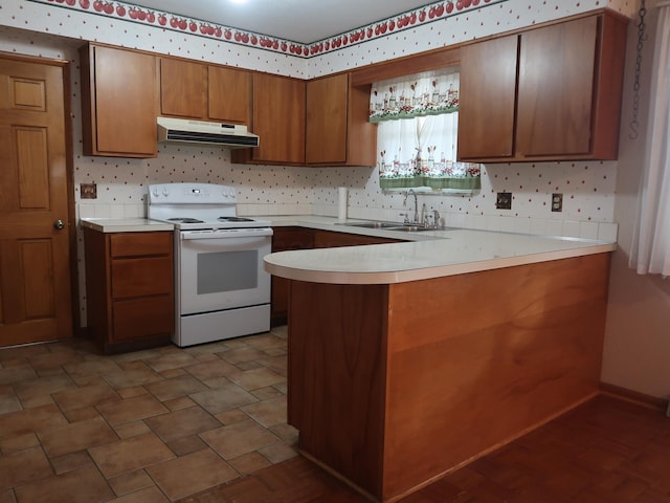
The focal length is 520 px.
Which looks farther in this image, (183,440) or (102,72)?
(102,72)

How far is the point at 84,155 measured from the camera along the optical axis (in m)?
3.95

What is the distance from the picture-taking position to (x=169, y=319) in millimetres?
3820

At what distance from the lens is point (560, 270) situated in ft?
8.80

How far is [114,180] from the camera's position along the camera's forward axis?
4.11 meters

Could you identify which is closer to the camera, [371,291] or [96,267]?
[371,291]

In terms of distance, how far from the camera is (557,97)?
291 centimetres

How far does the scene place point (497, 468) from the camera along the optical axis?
7.40ft

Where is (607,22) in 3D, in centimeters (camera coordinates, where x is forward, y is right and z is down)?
(278, 144, -121)

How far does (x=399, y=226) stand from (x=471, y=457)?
2.16 m

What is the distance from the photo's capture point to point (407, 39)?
12.8 feet

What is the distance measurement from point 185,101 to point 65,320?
1.91 metres

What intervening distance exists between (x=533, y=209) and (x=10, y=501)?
3.12 meters

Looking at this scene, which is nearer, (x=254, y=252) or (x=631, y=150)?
(x=631, y=150)

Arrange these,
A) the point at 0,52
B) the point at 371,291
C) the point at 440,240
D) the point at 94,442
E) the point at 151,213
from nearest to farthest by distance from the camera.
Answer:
the point at 371,291 → the point at 94,442 → the point at 440,240 → the point at 0,52 → the point at 151,213

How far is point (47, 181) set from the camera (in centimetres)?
381

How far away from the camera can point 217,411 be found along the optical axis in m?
2.77

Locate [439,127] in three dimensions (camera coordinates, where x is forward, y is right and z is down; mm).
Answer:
(3947, 784, -934)

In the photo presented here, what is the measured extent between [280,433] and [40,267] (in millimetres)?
2444

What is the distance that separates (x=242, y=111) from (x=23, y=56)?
1587 mm

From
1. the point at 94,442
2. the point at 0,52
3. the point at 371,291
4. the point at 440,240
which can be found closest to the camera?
the point at 371,291

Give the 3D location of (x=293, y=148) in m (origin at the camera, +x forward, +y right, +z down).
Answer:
(4.75, -0.37, -0.93)

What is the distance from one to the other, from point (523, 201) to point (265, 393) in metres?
2.04
